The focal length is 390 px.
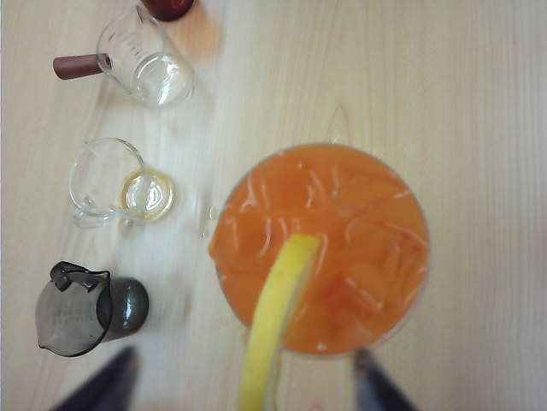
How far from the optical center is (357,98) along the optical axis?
1.092 ft

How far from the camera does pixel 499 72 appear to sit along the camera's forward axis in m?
0.318

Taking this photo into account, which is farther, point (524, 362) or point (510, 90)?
point (510, 90)

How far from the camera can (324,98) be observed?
338 mm

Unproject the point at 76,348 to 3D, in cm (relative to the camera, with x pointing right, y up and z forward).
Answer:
(-14.0, -9.8, 26.8)

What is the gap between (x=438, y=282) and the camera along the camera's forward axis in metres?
0.296

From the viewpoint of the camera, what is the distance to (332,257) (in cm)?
10.9

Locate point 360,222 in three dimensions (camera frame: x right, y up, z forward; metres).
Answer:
(0.023, -0.004, 0.111)

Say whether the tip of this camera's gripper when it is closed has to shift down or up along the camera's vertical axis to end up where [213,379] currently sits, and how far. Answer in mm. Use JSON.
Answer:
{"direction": "down", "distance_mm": 99}

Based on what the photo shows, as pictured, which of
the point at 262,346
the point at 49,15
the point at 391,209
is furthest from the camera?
the point at 49,15

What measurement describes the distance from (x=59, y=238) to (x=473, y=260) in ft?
1.148

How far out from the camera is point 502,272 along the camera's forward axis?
0.291 metres

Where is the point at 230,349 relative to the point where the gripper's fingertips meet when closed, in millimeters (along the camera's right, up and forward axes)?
(-31, -76, 215)

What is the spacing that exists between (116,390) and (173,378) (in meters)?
0.254

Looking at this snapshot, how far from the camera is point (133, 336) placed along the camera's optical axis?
32.4 cm

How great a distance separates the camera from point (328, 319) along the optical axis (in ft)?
0.356

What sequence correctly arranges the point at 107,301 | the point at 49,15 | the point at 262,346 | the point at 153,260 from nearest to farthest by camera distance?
the point at 262,346, the point at 107,301, the point at 153,260, the point at 49,15

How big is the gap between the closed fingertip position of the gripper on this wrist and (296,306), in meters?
0.021

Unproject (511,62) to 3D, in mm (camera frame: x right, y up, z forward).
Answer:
(188, 118, 318)

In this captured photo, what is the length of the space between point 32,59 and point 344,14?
313mm

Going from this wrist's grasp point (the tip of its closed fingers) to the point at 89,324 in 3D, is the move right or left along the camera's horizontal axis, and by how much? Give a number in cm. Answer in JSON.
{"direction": "left", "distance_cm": 13.7}

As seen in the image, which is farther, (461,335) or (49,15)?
(49,15)

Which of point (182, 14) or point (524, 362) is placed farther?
point (182, 14)

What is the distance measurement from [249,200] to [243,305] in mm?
30

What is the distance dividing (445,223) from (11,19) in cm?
47.7

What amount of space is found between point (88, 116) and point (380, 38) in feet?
0.915

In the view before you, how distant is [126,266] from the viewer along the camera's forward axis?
1.105 ft
